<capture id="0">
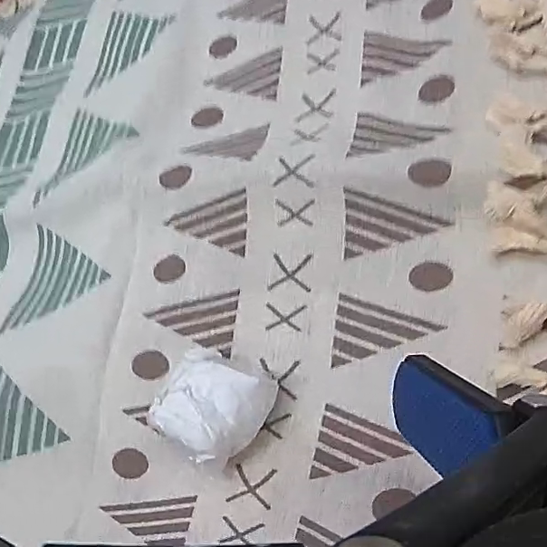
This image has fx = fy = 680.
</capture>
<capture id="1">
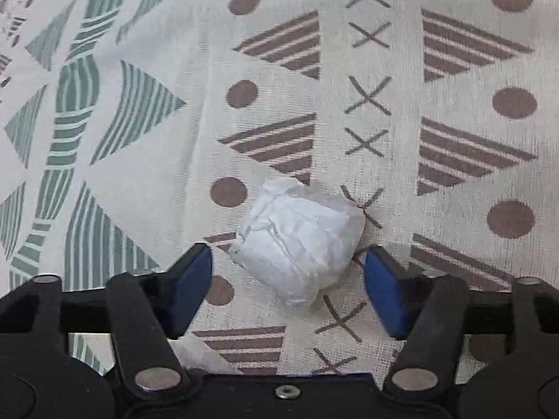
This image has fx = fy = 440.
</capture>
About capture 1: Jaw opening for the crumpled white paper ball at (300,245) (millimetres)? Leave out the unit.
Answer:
41
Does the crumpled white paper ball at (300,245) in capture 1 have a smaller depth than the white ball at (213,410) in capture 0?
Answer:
yes
